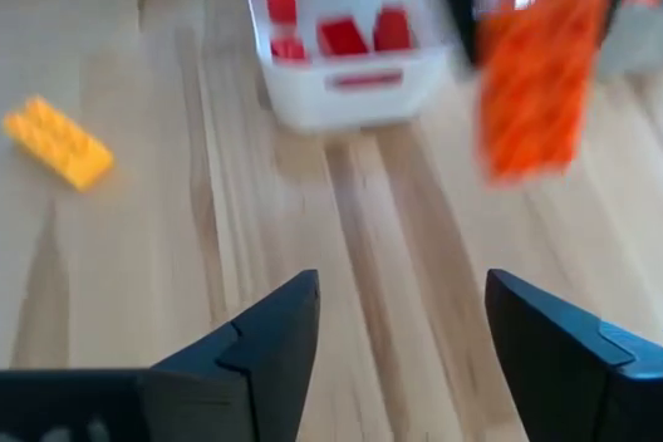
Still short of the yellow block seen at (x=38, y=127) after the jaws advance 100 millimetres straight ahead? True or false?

true

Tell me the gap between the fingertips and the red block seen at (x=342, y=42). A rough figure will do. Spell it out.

two hundred eighty-two millimetres

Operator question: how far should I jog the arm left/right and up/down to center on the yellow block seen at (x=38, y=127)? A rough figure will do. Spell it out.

left by two hundred thirty-seven millimetres, up by sixteen millimetres

